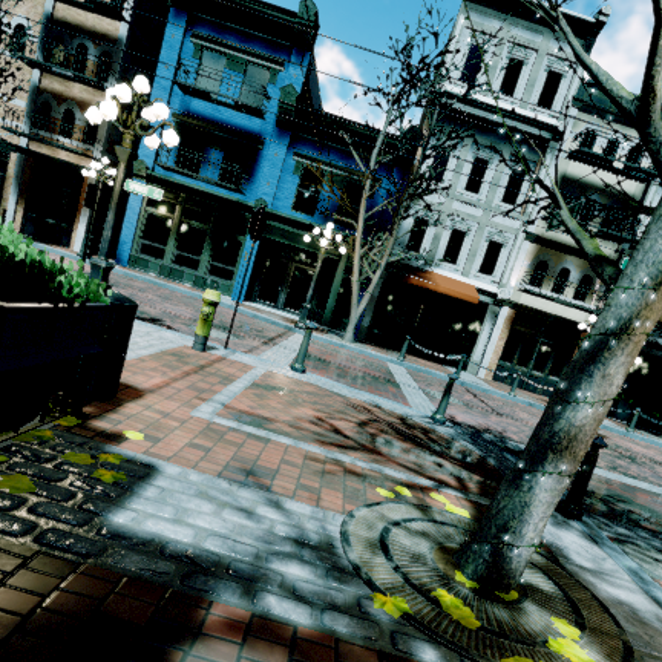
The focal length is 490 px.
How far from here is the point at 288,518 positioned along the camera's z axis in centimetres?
305

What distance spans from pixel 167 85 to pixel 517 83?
1376 centimetres

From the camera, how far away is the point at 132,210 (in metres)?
20.8

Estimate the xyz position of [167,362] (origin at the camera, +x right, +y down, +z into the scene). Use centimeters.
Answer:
(-213, 45, 643)

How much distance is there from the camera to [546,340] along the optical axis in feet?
68.1

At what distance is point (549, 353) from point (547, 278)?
317 centimetres

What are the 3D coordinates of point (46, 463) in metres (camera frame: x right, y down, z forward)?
(-1.69, 0.80, 2.87)

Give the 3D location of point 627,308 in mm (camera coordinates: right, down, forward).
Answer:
(1722, -114, 2845)

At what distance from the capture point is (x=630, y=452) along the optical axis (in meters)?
12.3

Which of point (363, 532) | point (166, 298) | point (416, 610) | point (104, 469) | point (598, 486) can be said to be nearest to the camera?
point (416, 610)

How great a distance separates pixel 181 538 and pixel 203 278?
63.4 feet

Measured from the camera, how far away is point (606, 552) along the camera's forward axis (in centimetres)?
412

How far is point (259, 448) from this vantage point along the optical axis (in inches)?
167

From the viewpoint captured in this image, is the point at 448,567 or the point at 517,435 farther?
the point at 517,435

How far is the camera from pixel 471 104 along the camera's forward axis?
2023 cm

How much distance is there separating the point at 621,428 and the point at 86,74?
80.6 feet

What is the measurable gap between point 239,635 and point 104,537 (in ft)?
2.81

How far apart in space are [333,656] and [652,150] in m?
3.18

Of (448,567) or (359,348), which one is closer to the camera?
(448,567)

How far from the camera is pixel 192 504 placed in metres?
2.87

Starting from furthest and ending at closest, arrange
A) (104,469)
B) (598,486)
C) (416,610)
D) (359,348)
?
1. (359,348)
2. (598,486)
3. (104,469)
4. (416,610)

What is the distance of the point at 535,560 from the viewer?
350 centimetres

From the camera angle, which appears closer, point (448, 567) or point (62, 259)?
point (62, 259)
